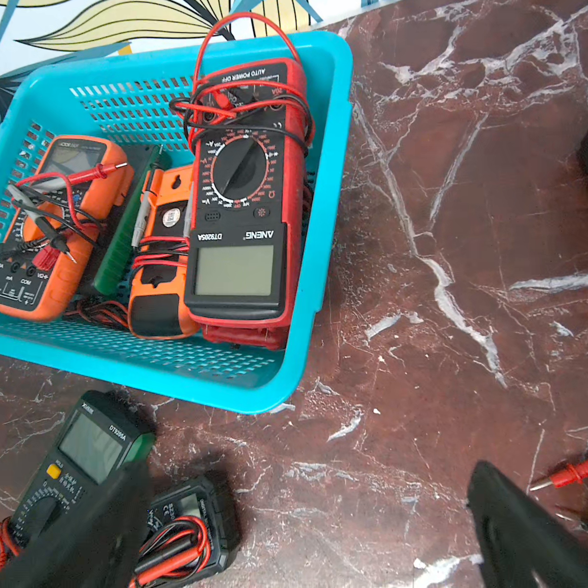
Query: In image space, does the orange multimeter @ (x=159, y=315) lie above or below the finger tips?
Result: Above
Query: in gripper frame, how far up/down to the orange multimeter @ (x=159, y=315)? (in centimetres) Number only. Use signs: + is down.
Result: 6.4
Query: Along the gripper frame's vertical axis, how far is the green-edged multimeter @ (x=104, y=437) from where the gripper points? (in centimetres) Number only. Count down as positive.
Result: 16.2
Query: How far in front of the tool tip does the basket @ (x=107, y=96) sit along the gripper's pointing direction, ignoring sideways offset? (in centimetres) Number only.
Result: 32.3
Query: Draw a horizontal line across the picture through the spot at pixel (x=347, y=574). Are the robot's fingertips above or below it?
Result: Above
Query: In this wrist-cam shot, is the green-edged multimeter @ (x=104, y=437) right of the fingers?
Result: No
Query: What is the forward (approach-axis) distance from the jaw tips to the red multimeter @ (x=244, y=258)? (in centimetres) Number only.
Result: 15.7
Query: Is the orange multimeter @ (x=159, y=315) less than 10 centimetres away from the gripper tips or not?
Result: No
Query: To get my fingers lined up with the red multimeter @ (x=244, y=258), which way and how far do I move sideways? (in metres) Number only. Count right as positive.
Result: -0.044
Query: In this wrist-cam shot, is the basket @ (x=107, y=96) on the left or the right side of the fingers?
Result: left
